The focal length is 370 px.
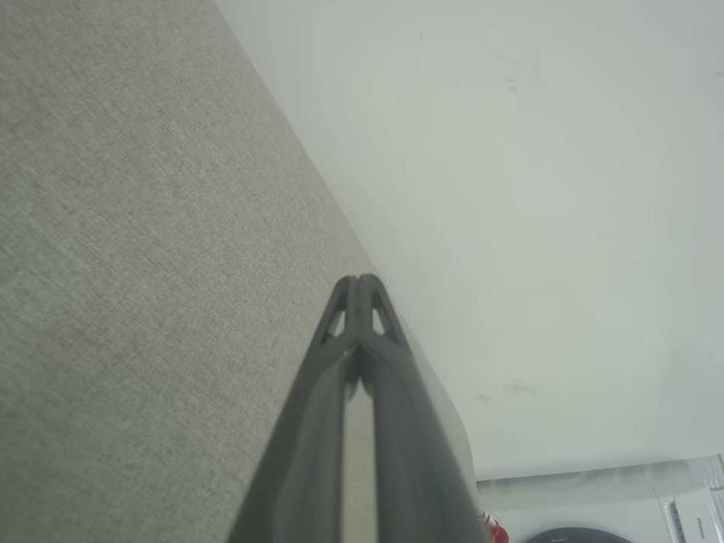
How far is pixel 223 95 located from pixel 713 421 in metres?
1.35

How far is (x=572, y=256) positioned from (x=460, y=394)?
1.548 ft

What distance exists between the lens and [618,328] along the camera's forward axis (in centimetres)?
77.8

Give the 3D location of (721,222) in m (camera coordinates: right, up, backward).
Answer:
(0.627, 0.085, -0.601)

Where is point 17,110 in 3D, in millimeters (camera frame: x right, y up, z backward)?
(-141, 66, -149)

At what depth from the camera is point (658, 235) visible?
63.1 centimetres

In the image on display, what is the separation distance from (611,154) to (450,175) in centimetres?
24.9

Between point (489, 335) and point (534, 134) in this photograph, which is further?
point (489, 335)

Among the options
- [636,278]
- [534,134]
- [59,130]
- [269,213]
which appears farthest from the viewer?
[636,278]

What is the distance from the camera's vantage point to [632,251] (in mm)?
655

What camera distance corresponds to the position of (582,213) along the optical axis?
24.30 inches

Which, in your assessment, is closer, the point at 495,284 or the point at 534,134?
the point at 534,134

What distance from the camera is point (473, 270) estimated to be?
71.2cm

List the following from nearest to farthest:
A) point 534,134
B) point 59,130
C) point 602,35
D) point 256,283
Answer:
1. point 59,130
2. point 256,283
3. point 602,35
4. point 534,134

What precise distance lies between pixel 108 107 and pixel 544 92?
53.1cm

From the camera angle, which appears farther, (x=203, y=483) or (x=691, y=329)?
(x=691, y=329)

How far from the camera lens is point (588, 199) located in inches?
23.64

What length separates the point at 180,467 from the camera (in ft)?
0.57

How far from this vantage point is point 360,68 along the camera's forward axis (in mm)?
514

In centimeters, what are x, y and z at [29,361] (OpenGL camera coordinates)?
(-11.8, -3.2, -13.3)

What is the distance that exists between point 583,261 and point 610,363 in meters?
0.34

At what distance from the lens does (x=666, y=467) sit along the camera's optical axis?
1.10 m

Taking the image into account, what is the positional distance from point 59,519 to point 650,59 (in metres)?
0.71
